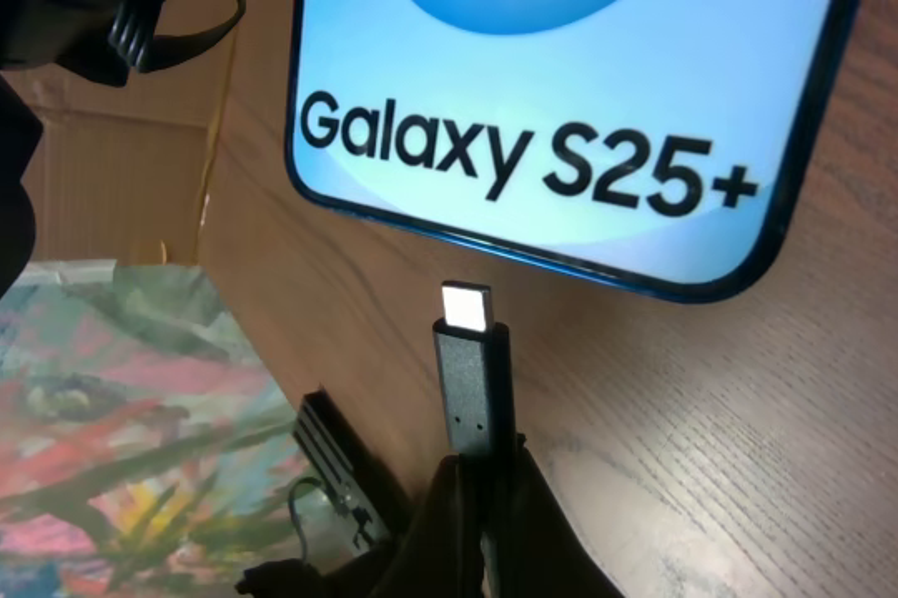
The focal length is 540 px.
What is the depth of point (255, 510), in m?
1.300
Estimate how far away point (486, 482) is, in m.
0.092
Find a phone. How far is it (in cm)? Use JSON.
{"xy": [569, 133], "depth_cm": 6.5}
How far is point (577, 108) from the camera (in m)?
0.064
